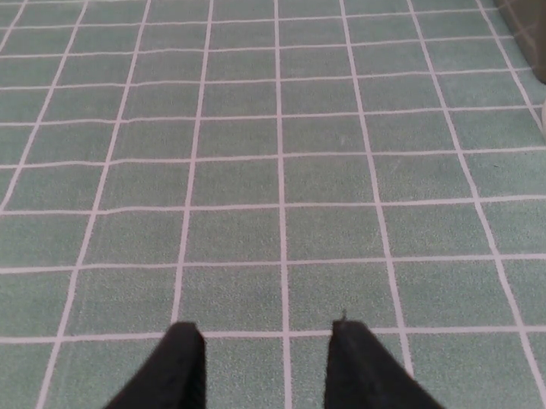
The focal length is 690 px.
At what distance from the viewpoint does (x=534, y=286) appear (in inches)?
11.58

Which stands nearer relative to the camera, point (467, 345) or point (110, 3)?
point (467, 345)

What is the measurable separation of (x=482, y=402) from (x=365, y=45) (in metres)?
0.261

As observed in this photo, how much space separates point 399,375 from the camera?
0.314ft

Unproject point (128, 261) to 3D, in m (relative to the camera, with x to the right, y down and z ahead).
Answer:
(-0.066, 0.026, 0.312)

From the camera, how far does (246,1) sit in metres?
0.499

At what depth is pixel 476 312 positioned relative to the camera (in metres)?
0.285

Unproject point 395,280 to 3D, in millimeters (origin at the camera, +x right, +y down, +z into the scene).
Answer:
(53, 33, 300)

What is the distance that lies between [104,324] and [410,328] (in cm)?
12.6

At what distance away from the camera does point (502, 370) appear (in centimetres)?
26.3

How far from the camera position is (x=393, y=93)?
403mm

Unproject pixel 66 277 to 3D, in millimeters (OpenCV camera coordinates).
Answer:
(-93, 33, 306)

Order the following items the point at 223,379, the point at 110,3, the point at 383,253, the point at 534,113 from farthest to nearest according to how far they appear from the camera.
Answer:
the point at 110,3, the point at 534,113, the point at 383,253, the point at 223,379

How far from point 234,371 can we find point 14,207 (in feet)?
0.488

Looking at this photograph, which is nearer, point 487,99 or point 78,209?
point 78,209

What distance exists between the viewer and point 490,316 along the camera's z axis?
28.3 cm

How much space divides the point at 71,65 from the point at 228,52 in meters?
0.102

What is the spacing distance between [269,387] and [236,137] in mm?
158

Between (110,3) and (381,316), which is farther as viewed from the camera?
(110,3)

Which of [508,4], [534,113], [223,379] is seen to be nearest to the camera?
[223,379]

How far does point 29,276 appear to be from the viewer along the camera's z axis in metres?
0.307

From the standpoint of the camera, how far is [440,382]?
0.263 meters

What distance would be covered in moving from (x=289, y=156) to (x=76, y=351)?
15.2cm
